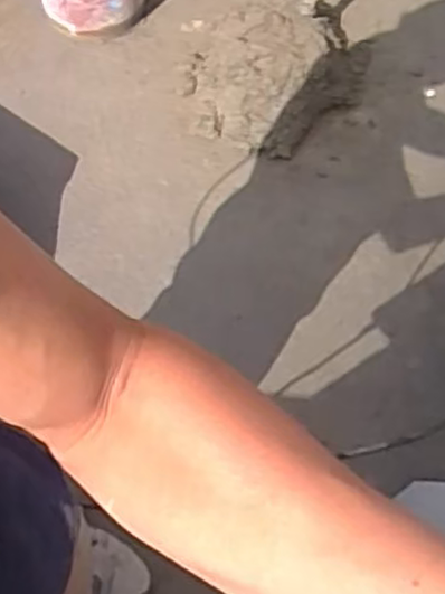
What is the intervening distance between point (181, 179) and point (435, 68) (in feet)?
2.158

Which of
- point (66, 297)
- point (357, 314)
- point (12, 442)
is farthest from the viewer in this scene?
point (357, 314)

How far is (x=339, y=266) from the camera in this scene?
5.168ft

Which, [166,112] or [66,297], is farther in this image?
[166,112]

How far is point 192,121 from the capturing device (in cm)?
166.0

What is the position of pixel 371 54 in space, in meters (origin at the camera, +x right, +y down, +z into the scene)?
(0.349, -0.562, 1.762)

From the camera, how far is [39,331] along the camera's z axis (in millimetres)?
315

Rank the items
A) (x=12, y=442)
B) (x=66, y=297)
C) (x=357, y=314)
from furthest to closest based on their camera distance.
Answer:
(x=357, y=314), (x=12, y=442), (x=66, y=297)

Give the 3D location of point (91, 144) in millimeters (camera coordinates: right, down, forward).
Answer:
(-286, -330, 1647)

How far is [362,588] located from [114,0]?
1.453 m

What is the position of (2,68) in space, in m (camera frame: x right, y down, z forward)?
(-0.507, -0.522, 1.695)

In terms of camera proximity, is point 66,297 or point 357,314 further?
point 357,314

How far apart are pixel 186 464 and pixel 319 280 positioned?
1220 millimetres

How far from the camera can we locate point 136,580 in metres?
1.303

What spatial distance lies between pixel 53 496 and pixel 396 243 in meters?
1.129

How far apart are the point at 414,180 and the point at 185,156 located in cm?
49.2

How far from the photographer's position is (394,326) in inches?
60.73

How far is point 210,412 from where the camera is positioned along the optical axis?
14.37 inches

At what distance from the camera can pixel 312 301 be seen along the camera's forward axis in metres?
1.544

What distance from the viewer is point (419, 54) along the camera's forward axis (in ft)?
5.864

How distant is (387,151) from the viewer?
170.3 cm

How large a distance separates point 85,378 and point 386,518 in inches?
5.32
